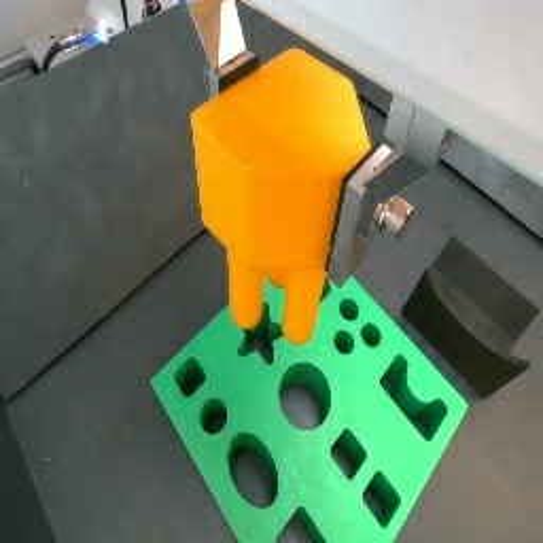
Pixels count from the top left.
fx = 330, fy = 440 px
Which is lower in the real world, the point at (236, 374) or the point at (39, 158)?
the point at (236, 374)
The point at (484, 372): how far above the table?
approx. 29 millimeters
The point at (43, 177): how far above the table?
approx. 114 millimeters
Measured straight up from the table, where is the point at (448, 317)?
approx. 50 millimeters
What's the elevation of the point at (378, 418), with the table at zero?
approx. 49 millimeters
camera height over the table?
approx. 378 millimeters
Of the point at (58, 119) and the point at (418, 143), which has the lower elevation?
the point at (58, 119)
